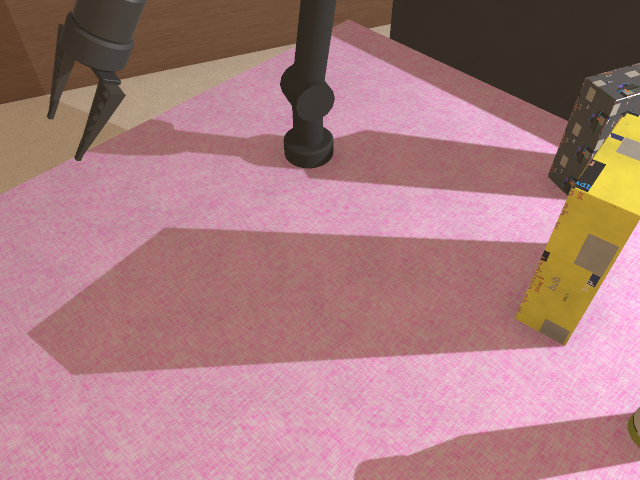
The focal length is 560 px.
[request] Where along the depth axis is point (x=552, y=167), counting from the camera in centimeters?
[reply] 88.5
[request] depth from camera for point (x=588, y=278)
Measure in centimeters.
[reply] 60.8
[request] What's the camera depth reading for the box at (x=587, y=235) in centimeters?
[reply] 57.6
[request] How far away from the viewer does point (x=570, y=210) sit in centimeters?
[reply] 57.0
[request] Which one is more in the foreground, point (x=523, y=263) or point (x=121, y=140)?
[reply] point (x=523, y=263)
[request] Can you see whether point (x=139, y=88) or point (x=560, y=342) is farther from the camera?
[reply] point (x=139, y=88)
